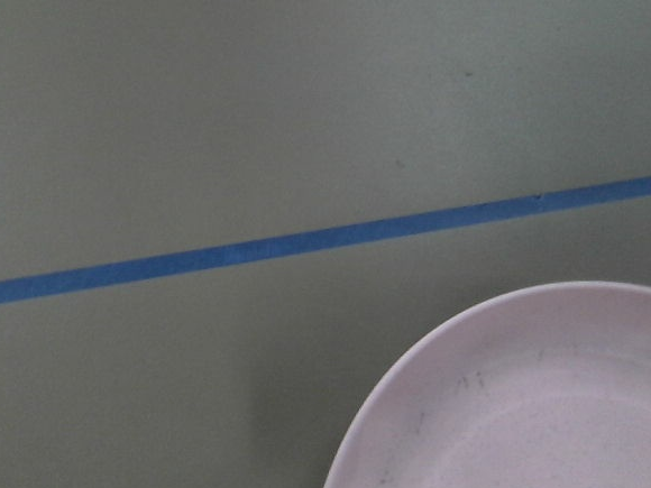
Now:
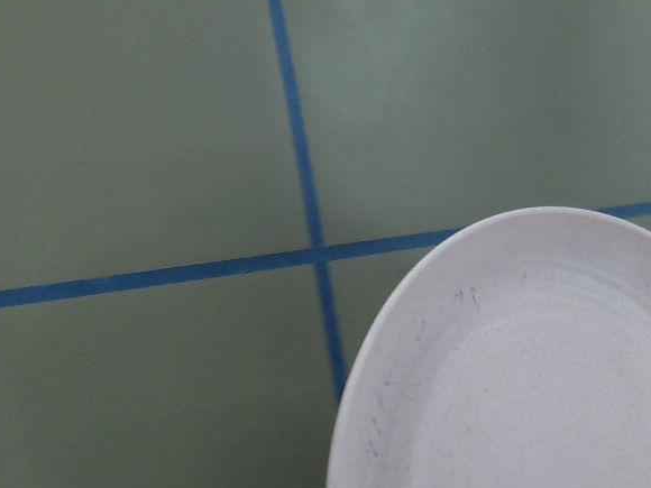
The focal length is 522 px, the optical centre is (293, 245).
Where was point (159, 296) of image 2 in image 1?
[633, 208]
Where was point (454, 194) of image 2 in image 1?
out of view
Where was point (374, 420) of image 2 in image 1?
out of view
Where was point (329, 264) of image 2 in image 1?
out of view
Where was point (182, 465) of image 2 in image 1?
out of view
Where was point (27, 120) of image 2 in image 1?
[422, 27]
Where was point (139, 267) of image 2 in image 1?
[598, 175]
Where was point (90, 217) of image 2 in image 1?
[522, 122]
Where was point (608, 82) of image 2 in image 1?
out of view
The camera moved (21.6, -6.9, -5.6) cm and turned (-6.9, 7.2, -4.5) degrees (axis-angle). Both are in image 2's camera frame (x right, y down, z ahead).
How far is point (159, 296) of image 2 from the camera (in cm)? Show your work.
Match in image 1: (633, 208)
Lens distortion: small
With the camera's turn undone = (633, 208) rotated by (6.9, -7.2, 4.5) degrees = (554, 172)
Parallax in x = 554 - 159 = 395 px
Pixels from centre = 554 - 293 = 261 px
Depth = (focal length * move right - pixels from centre * move ahead) / parallax = (522 * 21.6 - 261 * (-5.6)) / 395 = (11275.2 - (-1461.6)) / 395 = 12736.8 / 395 = 32.2 cm
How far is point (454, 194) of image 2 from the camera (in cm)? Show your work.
Match in image 1: out of view, so can't triangulate
Depth ~ 38.5 cm
